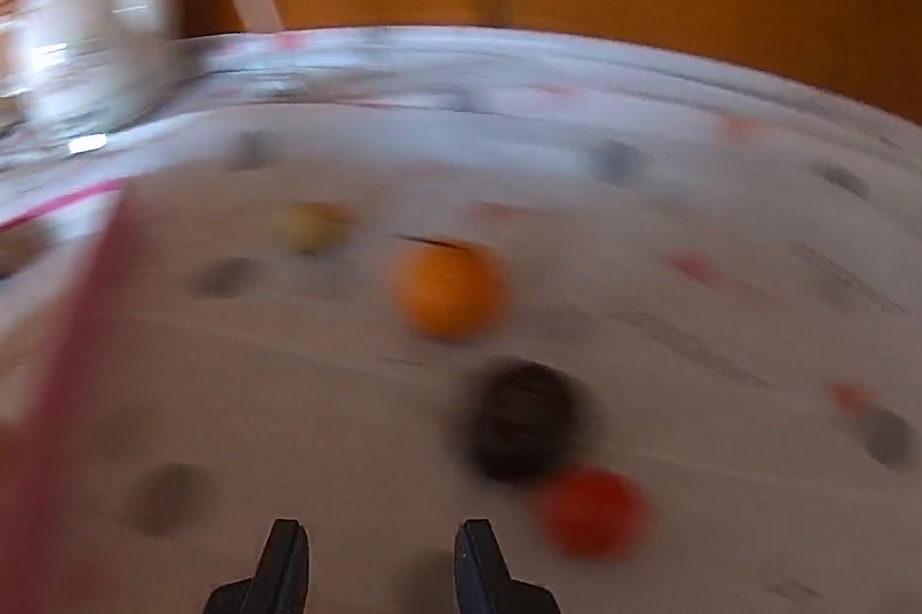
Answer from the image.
If this picture were projected onto a screen, which side would the white kettle be on for the audience in front: right or left?
left

If the arm's fingers were set just wide enough for the white kettle, would they be too wide for the dark round fruit at column 527, row 418?
yes

If a spotlight sweeping sideways lit the white kettle first and then the dark round fruit at column 527, row 418, which way was it moving, left or right?
right

If the dark round fruit at column 527, row 418 were set centered on the white kettle, would some of the white kettle still show around it when seen from above?
yes

Would a stick that only spans the distance from the camera to the dark round fruit at column 527, row 418 be long enough to touch the white kettle from the camera?
no

Suppose a radar at the camera lens pinged once. Would the echo off the dark round fruit at column 527, row 418 arrive before the echo off the white kettle?
yes

